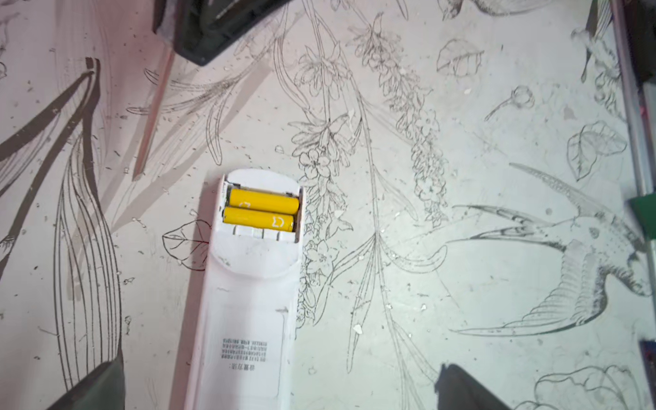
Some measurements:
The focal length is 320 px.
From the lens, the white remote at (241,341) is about 0.172 m away.
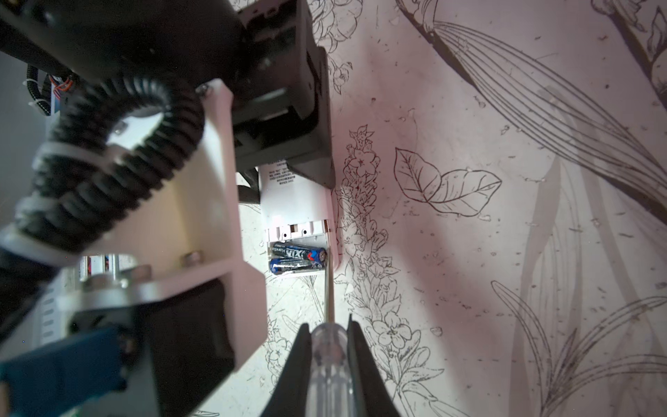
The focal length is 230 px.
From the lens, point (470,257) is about 0.143 m away.
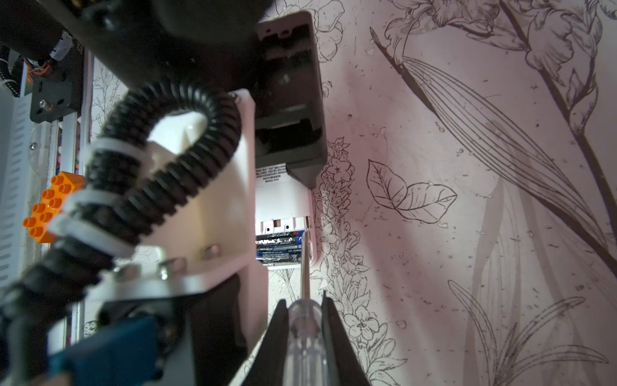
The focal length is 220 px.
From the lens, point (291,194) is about 0.172 m away.
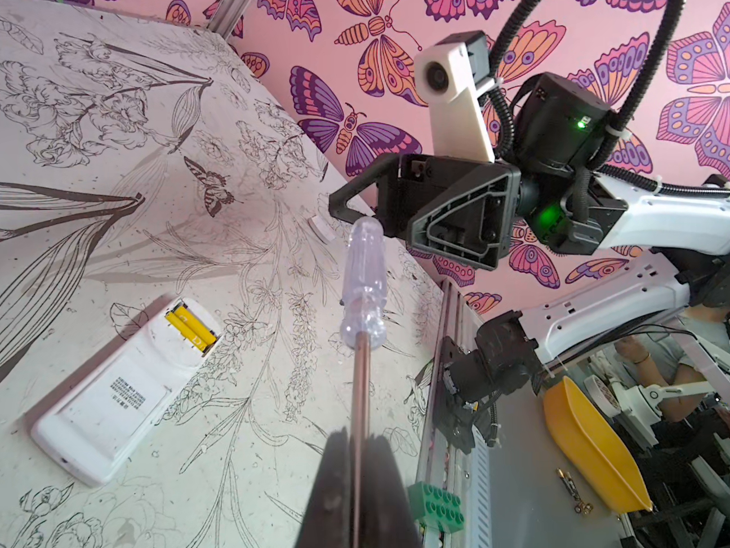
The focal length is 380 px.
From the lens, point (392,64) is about 0.744 m away.
